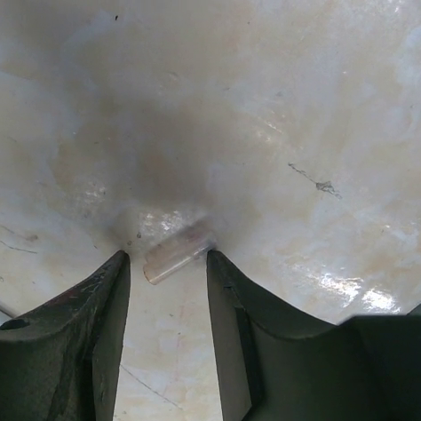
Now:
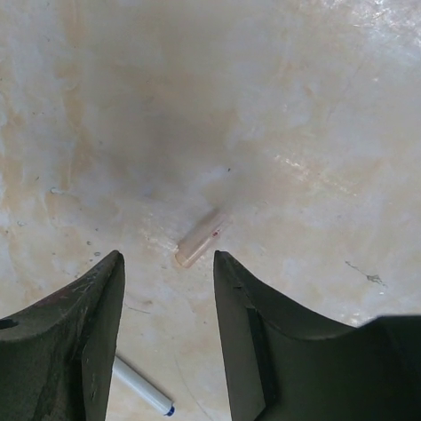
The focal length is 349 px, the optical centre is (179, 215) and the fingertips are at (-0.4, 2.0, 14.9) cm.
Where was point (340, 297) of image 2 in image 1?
[283, 215]
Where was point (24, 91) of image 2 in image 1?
out of view
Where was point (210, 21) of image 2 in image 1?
out of view
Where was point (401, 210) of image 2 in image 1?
[362, 82]
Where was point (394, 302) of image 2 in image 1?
[349, 218]
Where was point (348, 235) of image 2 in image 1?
[292, 123]
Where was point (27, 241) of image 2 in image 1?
out of view
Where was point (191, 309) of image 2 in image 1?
[93, 244]
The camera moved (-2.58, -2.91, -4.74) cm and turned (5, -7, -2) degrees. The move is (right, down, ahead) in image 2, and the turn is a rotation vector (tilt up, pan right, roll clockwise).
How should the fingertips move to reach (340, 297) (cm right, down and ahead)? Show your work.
In image 1: (283, 215)
Lens distortion: small
Without the rotation = (283, 215) rotated by (-5, 7, 2) degrees = (331, 251)
Shift in y = 251 − 297 = -46 px
Pixels from centre = 251 − 215 = 36 px
Depth = (focal length × move down − pixels from centre × move ahead) / shift = (349 × (-2.91) − 36 × (-4.74)) / (-46) = (-1015.59 − (-170.64)) / (-46) = -844.95 / (-46) = 18.4 cm
Right of the camera = (x − centre x) × depth / focal length = (340 − 179) × 18.4 / 349 = 8.5 cm
Down from the camera = (y − centre y) × depth / focal length = (297 − 215) × 18.4 / 349 = 4.3 cm
From the fingertips = (right, down, depth) − fingertips = (8.5, 4.3, 18.4) − (-0.4, 2.0, 14.9) = (8.9, 2.3, 3.5) cm
Between the fingers? no
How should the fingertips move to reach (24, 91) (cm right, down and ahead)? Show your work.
In image 1: out of view, so can't triangulate
Depth by eye ≈ 15.0 cm
Right of the camera = (x − centre x) × depth / focal length = (24 − 179) × 15.0 / 349 = -6.7 cm
Down from the camera = (y − centre y) × depth / focal length = (91 − 215) × 15.0 / 349 = -5.3 cm
From the fingertips = (right, down, depth) − fingertips = (-6.7, -5.3, 15.0) − (-0.4, 2.0, 14.9) = (-6.3, -7.3, 0.1) cm
Between the fingers? no
